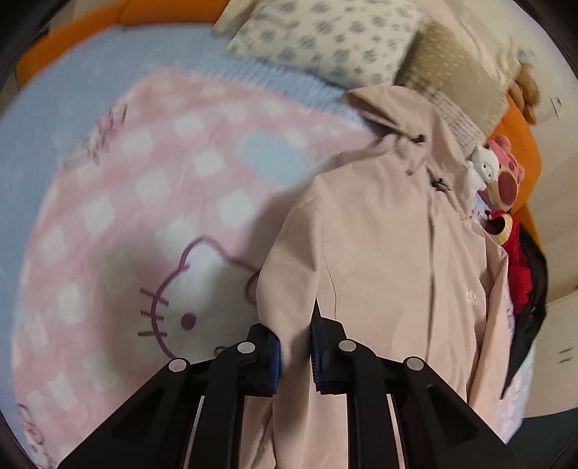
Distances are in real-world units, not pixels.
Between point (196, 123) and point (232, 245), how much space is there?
0.18m

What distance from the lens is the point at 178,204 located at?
0.664ft

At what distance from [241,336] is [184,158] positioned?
0.20 metres

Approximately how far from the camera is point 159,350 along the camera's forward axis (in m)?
0.15

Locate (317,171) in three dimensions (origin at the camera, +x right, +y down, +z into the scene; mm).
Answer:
(36, -105, 288)

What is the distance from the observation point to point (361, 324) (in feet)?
0.51

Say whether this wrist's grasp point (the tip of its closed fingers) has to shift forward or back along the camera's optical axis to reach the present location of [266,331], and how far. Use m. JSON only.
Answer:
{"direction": "back", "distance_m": 0.046}

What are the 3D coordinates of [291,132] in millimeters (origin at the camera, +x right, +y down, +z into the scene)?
(0, -173, 298)

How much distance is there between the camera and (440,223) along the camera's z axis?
29.2 centimetres

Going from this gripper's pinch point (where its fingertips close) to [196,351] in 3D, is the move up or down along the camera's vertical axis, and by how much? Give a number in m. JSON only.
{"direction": "down", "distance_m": 0.053}

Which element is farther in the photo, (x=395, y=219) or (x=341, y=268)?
(x=395, y=219)

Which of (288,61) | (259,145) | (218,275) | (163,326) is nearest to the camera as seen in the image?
(163,326)

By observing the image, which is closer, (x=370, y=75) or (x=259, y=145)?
(x=259, y=145)

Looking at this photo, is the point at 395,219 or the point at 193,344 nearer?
the point at 193,344

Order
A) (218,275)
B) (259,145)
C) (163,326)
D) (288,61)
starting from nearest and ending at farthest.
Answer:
(163,326) < (218,275) < (259,145) < (288,61)

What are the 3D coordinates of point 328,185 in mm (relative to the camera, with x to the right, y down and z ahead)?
(32, -54, 182)

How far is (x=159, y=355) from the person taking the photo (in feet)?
0.50

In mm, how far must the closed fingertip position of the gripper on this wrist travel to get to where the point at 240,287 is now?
83

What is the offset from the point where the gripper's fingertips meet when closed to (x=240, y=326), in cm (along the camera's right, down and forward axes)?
(-4.5, 3.4, 5.7)

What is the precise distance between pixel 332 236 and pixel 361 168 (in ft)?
0.31

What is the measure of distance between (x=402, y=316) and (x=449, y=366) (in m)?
0.14

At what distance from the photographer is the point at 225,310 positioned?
188 mm

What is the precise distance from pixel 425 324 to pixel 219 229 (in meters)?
0.25

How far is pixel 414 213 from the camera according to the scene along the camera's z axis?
254 mm

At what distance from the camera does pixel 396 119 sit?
0.35m

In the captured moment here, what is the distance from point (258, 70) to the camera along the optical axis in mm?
341

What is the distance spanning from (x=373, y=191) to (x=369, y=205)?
0.02 metres
